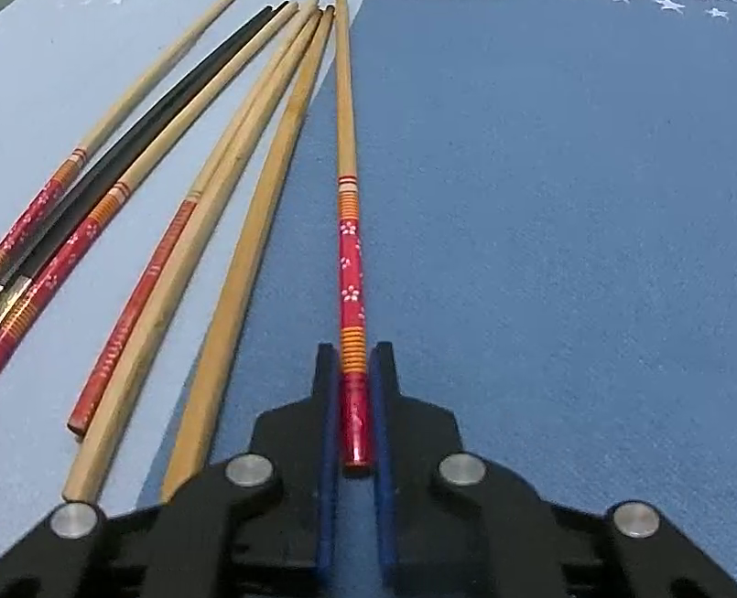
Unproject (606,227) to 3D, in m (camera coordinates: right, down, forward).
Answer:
(0.070, -0.020, 0.153)

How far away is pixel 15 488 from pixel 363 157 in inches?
5.72

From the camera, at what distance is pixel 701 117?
7.17 inches

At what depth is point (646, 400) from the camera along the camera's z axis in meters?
0.12

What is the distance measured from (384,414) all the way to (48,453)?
0.09m

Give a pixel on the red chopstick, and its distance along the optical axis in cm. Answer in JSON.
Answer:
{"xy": [350, 269], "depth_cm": 14.8}

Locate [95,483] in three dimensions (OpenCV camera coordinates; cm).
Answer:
(-6.2, 4.5, 11.5)

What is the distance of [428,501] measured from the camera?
0.265 ft

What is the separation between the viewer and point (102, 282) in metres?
0.16

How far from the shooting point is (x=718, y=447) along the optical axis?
0.11 m

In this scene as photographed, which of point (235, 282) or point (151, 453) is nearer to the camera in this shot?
point (151, 453)

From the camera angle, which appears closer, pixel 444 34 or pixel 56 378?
pixel 56 378

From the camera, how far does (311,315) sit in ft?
0.47

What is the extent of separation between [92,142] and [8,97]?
10.3 centimetres

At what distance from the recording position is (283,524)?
2.94 inches

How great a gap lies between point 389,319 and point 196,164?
95 millimetres

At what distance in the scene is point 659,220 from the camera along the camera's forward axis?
0.15 metres

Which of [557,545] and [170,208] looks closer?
[557,545]
